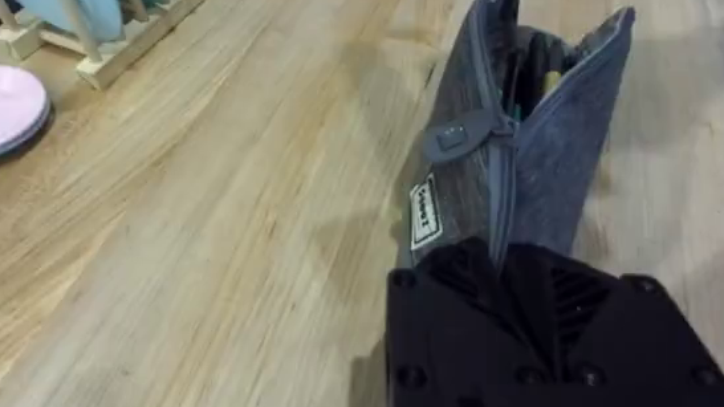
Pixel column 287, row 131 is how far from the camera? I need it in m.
0.324 m

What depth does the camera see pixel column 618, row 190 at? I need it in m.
0.310 m

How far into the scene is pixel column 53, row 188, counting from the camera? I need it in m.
0.286 m

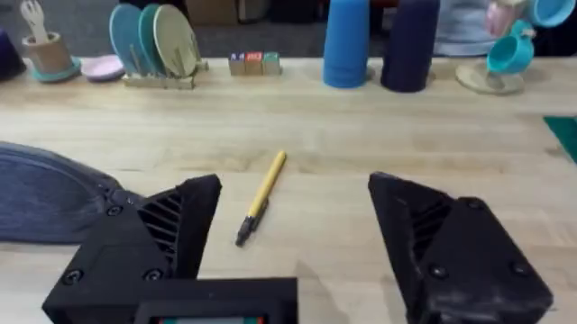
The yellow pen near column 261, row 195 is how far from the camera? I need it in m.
0.367 m

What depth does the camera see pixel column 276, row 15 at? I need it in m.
3.133 m

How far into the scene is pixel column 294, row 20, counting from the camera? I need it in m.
3.090 m

